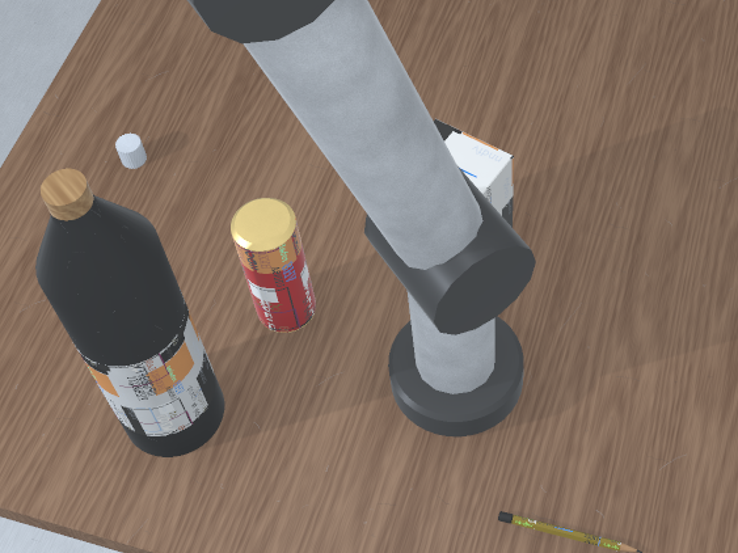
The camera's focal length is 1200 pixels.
The depth of the bottle near (127, 317) is 825mm.
The can near (274, 264) appears at a camera distance of 966mm.
Comparing the cap near (131, 151) and the surface at (733, 439), the smaller distance from the camera belongs to the surface at (733, 439).
